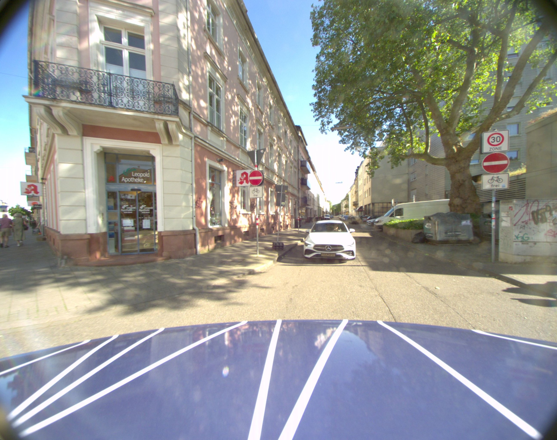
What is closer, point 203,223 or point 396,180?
point 203,223

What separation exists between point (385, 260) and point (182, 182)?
832cm

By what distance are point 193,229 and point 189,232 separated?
15 centimetres

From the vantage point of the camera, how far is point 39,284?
472 centimetres

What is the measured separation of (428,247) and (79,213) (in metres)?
15.0

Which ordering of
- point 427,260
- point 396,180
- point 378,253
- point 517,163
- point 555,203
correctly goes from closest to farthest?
point 427,260, point 378,253, point 555,203, point 517,163, point 396,180

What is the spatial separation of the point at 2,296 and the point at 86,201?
2.66m

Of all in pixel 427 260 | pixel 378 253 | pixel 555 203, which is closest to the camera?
pixel 427 260

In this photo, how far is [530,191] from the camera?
1317 centimetres

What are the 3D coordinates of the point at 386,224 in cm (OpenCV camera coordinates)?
(992, 22, 1817)

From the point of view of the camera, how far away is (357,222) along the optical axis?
113ft

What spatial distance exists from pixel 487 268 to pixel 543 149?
1330 cm

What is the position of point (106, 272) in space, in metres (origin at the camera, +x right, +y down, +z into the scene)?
(-4.79, 1.40, 5.42)

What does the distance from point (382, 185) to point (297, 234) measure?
25.8 metres

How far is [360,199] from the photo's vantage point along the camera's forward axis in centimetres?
5285

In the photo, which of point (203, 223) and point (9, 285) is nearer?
point (9, 285)

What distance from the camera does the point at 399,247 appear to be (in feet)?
37.7

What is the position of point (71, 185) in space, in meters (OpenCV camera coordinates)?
(-5.86, -1.04, 5.50)

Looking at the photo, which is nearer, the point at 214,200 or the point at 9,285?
the point at 9,285

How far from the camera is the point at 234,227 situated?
32.7 ft

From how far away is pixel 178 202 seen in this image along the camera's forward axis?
6.33m

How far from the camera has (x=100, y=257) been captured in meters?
6.13

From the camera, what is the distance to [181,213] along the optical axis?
641 centimetres
